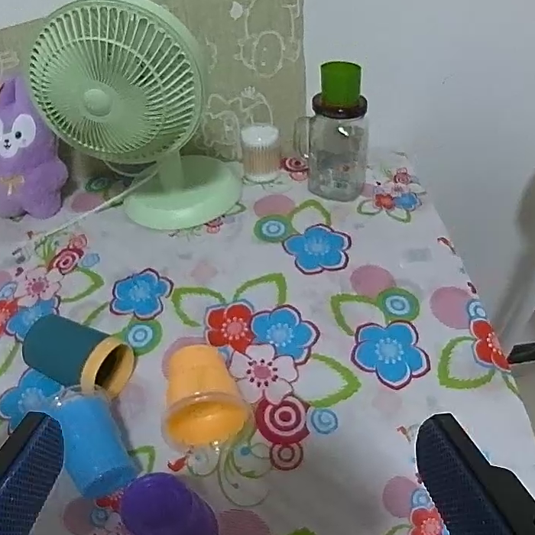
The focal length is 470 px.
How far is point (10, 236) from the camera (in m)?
0.657
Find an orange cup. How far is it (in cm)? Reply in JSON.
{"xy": [205, 409], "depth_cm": 38.5}
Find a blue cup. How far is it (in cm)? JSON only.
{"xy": [99, 465], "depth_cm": 34.0}
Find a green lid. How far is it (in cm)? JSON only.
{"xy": [342, 78], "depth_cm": 52.3}
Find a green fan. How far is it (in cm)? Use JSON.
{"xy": [117, 67], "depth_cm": 41.9}
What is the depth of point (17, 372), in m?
0.475
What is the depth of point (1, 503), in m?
0.081
